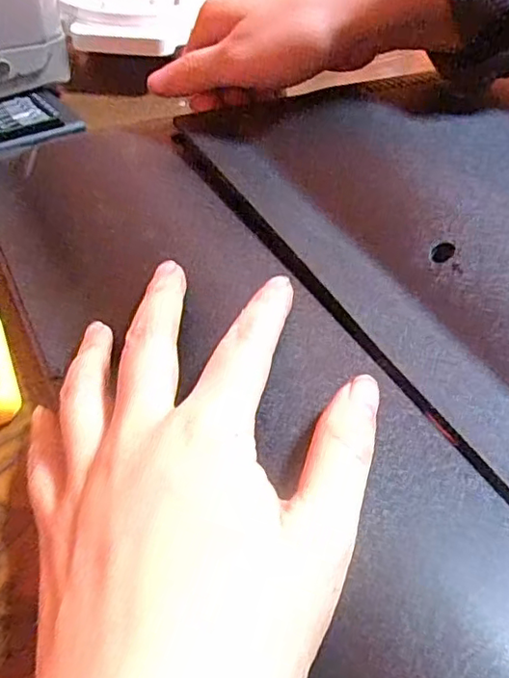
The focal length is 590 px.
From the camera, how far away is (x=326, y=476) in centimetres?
15.4

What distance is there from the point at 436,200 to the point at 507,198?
0.084 feet

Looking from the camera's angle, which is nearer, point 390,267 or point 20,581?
point 20,581

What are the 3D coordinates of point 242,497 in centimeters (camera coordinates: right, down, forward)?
(-0.3, 3.9, 14.7)

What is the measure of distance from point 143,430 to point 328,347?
0.07 metres

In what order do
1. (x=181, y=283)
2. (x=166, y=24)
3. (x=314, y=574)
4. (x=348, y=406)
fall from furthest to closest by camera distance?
(x=166, y=24) > (x=181, y=283) > (x=348, y=406) > (x=314, y=574)

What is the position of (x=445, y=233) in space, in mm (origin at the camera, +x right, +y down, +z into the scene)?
(70, -39, 218)

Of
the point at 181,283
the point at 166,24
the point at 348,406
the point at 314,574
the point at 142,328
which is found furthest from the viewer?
the point at 166,24

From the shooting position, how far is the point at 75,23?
1.375 feet

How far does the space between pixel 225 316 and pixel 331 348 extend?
4.0cm

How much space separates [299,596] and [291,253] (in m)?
0.13

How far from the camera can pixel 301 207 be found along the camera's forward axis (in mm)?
247

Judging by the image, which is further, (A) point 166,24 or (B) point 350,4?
(A) point 166,24

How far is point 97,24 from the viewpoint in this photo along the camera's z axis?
41.7 centimetres

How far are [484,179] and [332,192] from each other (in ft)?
0.20

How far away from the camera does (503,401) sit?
181 mm

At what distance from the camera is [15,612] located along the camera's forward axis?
18.0 cm

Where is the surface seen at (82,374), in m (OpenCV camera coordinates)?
(-0.057, 0.012, 0.195)

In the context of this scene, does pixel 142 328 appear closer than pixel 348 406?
No

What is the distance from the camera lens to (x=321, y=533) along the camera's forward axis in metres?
0.14

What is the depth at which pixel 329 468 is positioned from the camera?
15.5 cm

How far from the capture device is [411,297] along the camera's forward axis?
213 mm

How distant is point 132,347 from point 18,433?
0.242 feet
